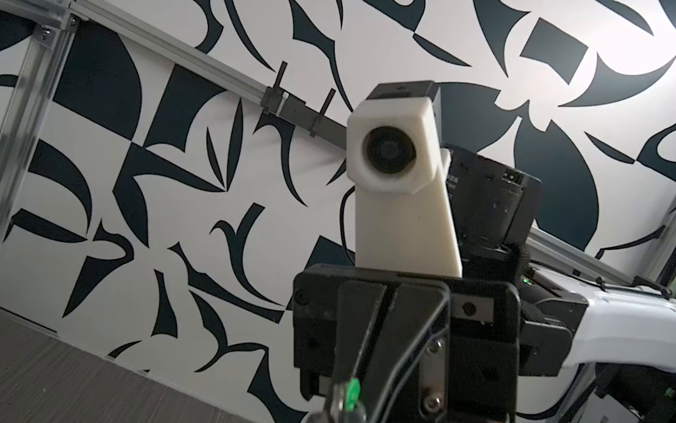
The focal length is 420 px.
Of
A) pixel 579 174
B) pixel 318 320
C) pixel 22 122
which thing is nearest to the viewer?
pixel 318 320

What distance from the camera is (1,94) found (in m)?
0.575

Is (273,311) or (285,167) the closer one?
(285,167)

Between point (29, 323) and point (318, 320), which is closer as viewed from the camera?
point (318, 320)

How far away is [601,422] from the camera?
0.432 meters

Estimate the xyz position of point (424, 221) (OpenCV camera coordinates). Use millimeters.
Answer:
(38, 4, 182)

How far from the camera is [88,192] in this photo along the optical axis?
0.657m

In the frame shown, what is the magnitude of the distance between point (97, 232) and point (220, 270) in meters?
0.205

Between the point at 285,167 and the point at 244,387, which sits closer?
the point at 285,167

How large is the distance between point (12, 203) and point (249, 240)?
14.74 inches

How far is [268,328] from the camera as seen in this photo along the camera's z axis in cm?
72.2

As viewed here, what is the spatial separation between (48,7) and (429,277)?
2.047 ft

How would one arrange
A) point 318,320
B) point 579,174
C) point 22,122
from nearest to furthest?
1. point 318,320
2. point 22,122
3. point 579,174

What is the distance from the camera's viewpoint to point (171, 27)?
0.619m

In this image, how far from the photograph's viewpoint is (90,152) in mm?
645

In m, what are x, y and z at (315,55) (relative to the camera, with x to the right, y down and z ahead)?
(-0.035, -0.226, 0.639)

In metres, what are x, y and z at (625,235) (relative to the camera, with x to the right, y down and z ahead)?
(0.495, 0.037, 0.730)

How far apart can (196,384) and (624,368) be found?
62.9 cm

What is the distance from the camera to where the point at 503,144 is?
685 mm

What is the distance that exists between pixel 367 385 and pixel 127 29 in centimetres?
63.5

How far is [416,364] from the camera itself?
16.4 cm

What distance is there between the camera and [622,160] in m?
0.703

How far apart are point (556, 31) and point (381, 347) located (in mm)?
678
